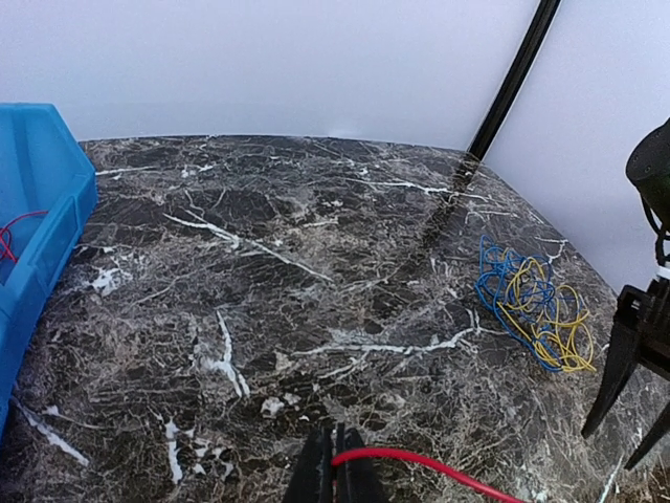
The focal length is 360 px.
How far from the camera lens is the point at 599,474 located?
0.222 m

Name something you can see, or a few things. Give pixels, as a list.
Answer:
- red cable [403, 456]

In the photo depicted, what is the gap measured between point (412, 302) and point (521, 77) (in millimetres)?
651

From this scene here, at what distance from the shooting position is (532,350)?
32.1 centimetres

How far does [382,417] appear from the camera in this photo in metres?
0.232

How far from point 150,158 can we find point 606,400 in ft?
1.594

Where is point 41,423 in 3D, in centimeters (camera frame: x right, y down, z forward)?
(-17.2, 10.3, 15.2)

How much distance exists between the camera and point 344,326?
0.933 ft

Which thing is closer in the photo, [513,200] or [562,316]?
[562,316]

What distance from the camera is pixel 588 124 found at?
554 mm

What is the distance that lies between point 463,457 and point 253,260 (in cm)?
23.4

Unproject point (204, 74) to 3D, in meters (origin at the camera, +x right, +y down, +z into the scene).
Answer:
(-0.163, -0.239, 0.424)

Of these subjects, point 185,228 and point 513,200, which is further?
point 513,200

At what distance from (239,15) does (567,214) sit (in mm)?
698

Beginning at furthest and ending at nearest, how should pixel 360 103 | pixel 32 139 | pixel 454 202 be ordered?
1. pixel 360 103
2. pixel 454 202
3. pixel 32 139

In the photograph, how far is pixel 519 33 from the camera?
592 millimetres

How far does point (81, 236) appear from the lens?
0.266 meters

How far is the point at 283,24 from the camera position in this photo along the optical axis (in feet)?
1.380
